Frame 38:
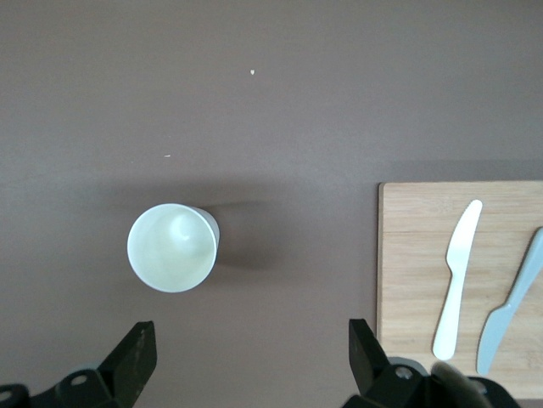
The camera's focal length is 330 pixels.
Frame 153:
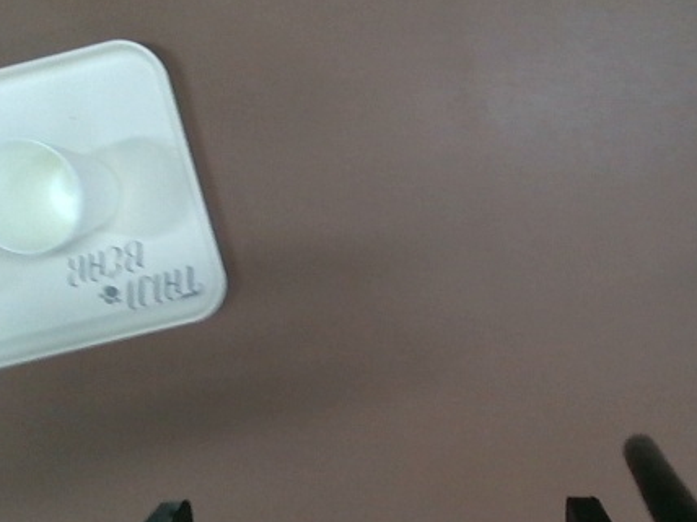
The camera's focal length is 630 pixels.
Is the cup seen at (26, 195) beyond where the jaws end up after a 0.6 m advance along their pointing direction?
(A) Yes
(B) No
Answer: B
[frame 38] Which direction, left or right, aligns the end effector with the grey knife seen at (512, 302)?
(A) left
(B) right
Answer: B
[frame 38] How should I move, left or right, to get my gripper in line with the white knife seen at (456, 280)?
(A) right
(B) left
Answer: A
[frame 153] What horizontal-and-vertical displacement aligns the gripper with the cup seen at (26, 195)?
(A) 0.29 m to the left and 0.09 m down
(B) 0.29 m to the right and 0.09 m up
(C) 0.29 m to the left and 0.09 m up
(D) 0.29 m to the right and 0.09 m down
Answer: C
